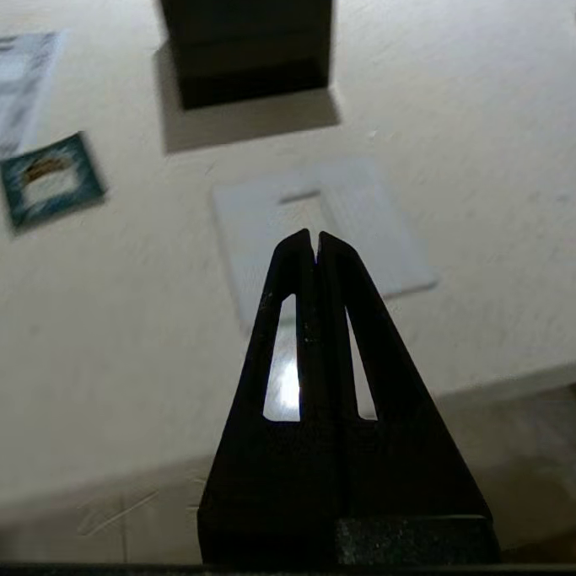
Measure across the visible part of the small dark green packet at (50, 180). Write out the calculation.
Real span ≈ 6.7 cm
Edge pixels: (5, 197), (93, 165)
Span in the image = √((93 - 5)² + (197 - 165)²) = 94 px
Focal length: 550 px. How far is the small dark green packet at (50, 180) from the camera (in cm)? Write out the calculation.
Depth = focal length × real span / span in the image = 550 × 6.7 / 94 = 39.2 cm
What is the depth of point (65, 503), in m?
0.273
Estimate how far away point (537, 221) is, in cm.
36.9
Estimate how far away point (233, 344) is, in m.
0.329
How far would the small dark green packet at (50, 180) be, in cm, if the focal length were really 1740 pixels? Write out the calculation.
Depth = focal length × real span / span in the image = 1740 × 6.7 / 94 = 124.0 cm
